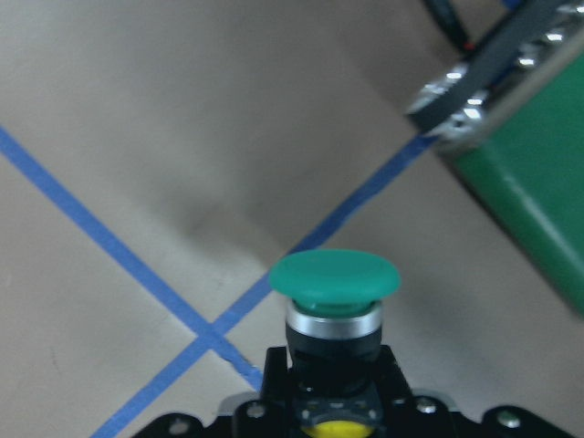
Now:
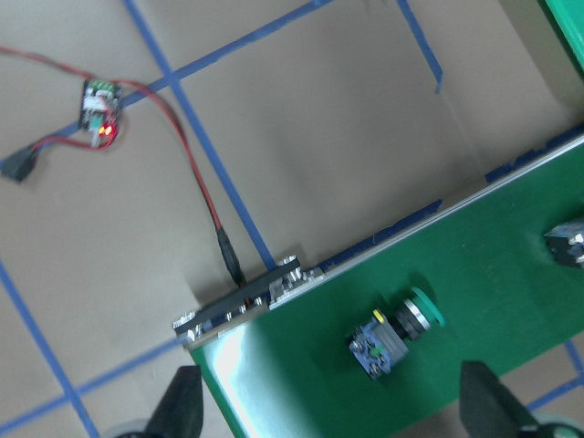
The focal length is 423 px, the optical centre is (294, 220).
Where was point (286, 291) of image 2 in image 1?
out of view
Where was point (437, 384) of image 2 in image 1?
out of view
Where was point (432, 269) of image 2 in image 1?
out of view
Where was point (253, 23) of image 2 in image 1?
out of view
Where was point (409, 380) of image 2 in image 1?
out of view
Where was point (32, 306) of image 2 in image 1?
[87, 195]
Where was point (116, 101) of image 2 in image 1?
out of view
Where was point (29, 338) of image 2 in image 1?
[102, 253]
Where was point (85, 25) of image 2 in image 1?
out of view
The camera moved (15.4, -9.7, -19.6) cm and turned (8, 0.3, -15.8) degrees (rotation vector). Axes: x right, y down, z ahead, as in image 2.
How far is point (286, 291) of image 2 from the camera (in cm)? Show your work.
Same point in image 1: out of view, so can't triangulate
Depth ~ 37.3 cm
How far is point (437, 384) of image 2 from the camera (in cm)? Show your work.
Same point in image 1: out of view, so can't triangulate
Depth ~ 36.7 cm
